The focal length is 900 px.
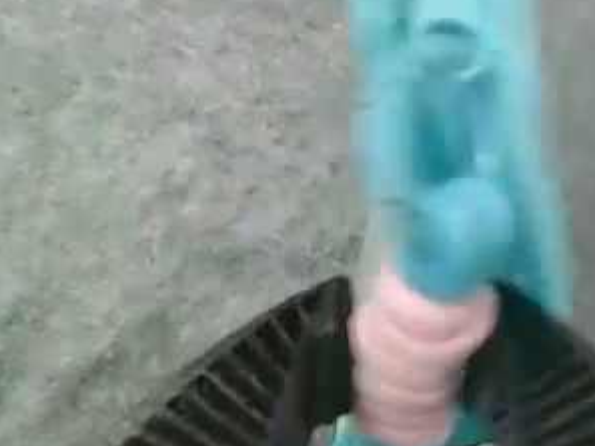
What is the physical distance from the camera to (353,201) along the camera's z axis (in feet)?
1.117

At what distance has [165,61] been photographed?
369 millimetres

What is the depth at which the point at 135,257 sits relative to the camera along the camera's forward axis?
32.3 cm

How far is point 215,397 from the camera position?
0.108 meters

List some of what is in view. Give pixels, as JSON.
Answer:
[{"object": "teal zipper", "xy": [445, 45]}]

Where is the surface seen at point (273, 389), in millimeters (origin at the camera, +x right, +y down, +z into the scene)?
(-3, 20, 111)

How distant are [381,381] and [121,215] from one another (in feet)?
0.733

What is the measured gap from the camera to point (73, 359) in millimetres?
303

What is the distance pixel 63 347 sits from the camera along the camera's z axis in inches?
12.00

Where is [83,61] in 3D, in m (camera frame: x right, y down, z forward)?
(-0.083, -0.064, 0.366)

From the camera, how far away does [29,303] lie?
31.2 cm

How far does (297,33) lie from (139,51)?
6.5cm

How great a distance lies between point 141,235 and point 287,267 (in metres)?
0.052

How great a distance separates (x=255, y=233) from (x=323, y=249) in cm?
2.5

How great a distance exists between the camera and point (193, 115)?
356 mm
